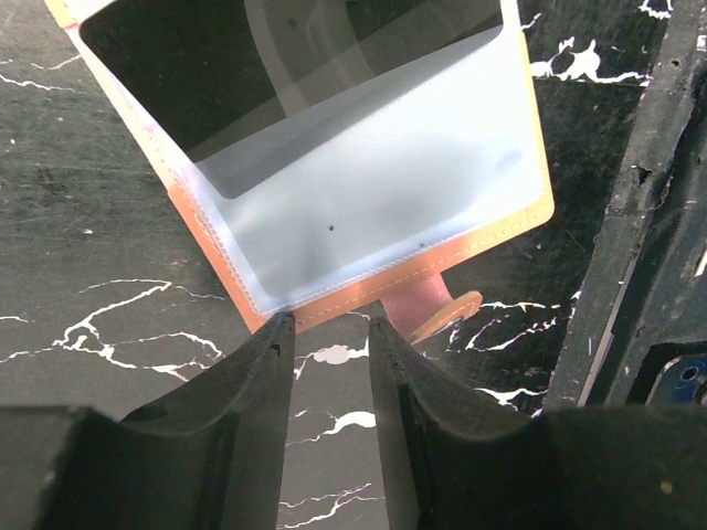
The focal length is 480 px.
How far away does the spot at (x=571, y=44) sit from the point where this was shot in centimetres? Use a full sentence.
Along the camera's viewing axis, the spot at (x=571, y=44) is 13.6 centimetres out.

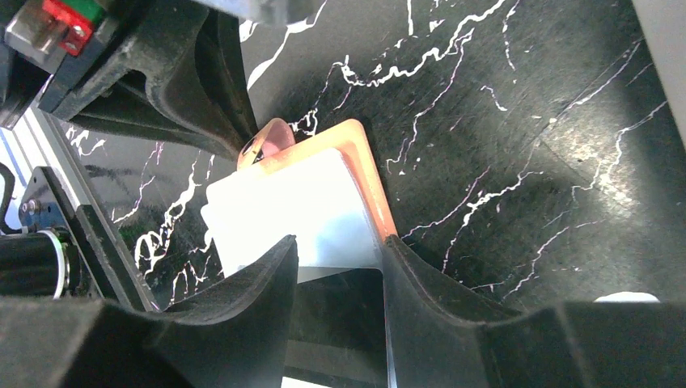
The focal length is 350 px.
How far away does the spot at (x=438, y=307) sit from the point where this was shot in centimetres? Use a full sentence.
Along the camera's viewing axis, the spot at (x=438, y=307) is 7.4 centimetres out.

